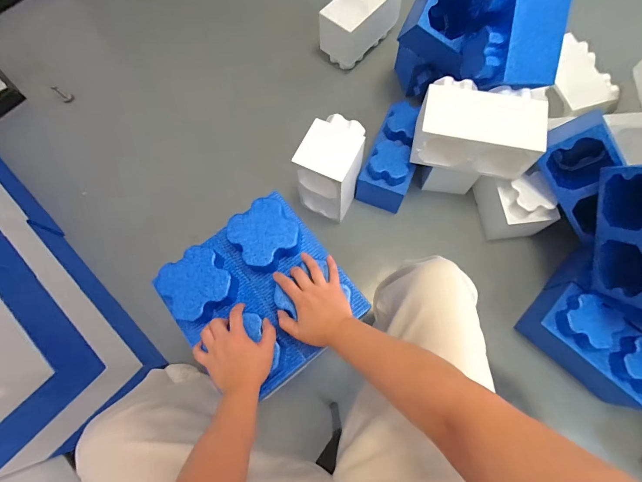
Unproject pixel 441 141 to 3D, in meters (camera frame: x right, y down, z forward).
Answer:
(0.320, -0.265, 0.891)

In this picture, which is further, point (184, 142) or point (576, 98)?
point (184, 142)

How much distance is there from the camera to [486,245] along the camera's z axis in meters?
1.154

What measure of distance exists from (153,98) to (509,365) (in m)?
1.992

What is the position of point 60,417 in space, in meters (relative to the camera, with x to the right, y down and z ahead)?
(-0.571, 0.388, 0.736)

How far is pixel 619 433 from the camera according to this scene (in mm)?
919

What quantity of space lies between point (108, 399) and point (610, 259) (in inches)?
49.71

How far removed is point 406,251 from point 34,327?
3.496 feet

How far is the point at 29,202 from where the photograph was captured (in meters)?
1.092

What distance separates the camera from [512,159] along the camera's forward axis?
2.831ft

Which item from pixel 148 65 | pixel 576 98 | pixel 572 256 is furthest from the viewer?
pixel 148 65

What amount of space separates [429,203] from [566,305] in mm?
508

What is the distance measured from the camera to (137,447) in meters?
0.517

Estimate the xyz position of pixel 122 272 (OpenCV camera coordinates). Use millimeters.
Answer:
(-875, 137, 1476)

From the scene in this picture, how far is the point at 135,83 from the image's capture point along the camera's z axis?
1.708 metres

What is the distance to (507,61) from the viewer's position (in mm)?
844

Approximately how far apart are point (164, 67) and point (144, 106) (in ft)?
0.733

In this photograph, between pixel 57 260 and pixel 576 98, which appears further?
pixel 576 98

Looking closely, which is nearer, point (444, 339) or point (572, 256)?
point (444, 339)

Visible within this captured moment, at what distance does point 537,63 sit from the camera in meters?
0.851

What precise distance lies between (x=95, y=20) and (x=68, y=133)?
54.4cm

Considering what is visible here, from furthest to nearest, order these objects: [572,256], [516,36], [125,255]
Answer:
[125,255] → [572,256] → [516,36]

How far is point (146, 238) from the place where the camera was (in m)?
1.579
